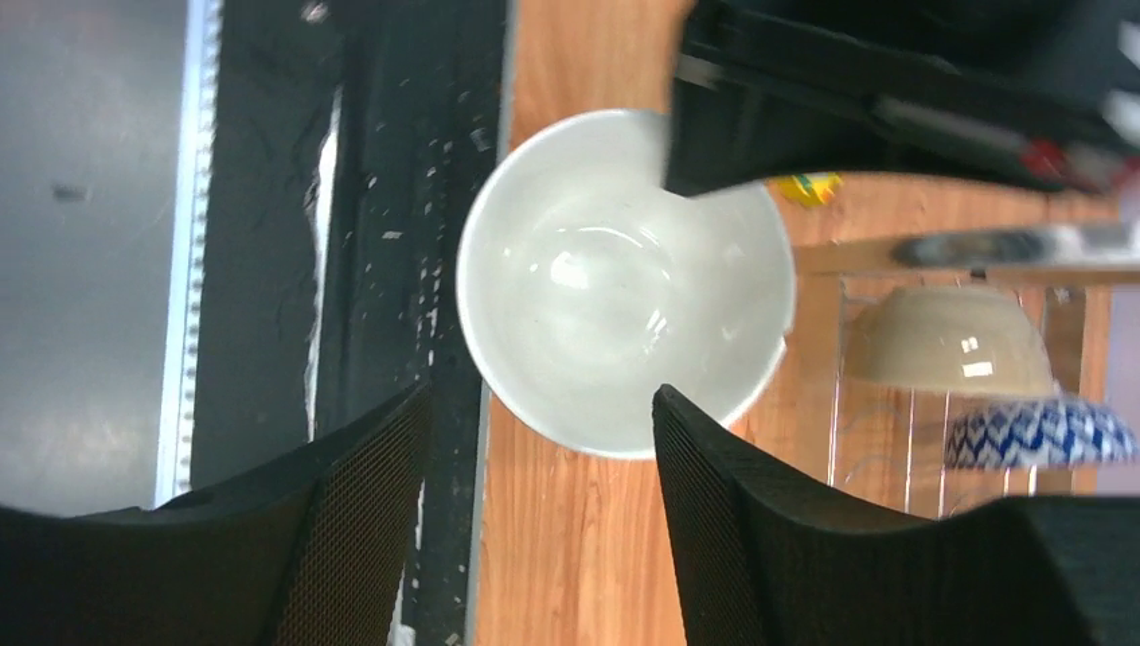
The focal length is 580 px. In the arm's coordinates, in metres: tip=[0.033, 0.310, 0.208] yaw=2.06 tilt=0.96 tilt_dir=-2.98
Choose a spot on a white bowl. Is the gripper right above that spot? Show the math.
White bowl: pixel (627, 281)
Going straight down, the gripper lands at: (497, 383)
Offset right in the image ≈ 0.066 m
Offset up in the image ≈ 0.036 m
Image right, in the arm's axes = (cos(yaw), sin(yaw)) = (cos(2.06), sin(2.06)) = (-0.470, 0.883)
Image up, in the arm's axes = (-sin(yaw), cos(yaw)) = (-0.883, -0.470)
Move = offset right × image right + offset up × image up = 0.066 × (-0.470, 0.883) + 0.036 × (-0.883, -0.470) = (-0.063, 0.041) m
Goal = tip + move = (0.033, 0.310) + (-0.063, 0.041) = (-0.030, 0.351) m
Distance to move = √((-0.063)² + 0.041²) = 0.075 m
Lined up (within 0.02 m)? 0.075 ≥ 0.02, so no
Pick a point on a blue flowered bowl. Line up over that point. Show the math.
Blue flowered bowl: pixel (1058, 431)
Going straight down, the gripper lands at: (497, 383)
Offset right in the image ≈ 0.399 m
Offset up in the image ≈ -0.050 m
Image right, in the arm's axes = (cos(yaw), sin(yaw)) = (cos(2.06), sin(2.06)) = (-0.470, 0.883)
Image up, in the arm's axes = (-sin(yaw), cos(yaw)) = (-0.883, -0.470)
Move = offset right × image right + offset up × image up = 0.399 × (-0.470, 0.883) + (-0.050) × (-0.883, -0.470) = (-0.143, 0.376) m
Goal = tip + move = (0.033, 0.310) + (-0.143, 0.376) = (-0.110, 0.686) m
Distance to move = √((-0.143)² + 0.376²) = 0.402 m
Lined up before moving (within 0.02 m)? 0.402 ≥ 0.02, so no
